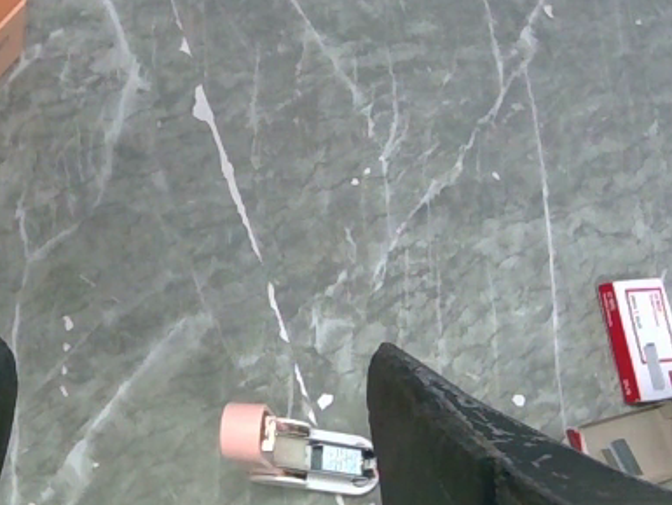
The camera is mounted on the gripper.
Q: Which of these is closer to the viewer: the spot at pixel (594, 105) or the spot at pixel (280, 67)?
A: Going with the spot at pixel (280, 67).
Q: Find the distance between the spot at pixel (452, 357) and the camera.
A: Roughly 41.0 cm from the viewpoint.
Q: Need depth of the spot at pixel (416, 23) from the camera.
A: Approximately 47.6 cm.
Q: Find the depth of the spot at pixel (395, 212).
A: It's about 42.4 cm away.
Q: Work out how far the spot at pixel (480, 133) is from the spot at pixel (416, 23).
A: About 7.9 cm apart.
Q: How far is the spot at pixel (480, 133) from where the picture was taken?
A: The camera is 46.8 cm from the spot at pixel (480, 133).
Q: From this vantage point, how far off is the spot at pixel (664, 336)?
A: I'd estimate 45.7 cm.
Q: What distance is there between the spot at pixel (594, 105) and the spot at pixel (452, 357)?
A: Somewhere around 21.1 cm.
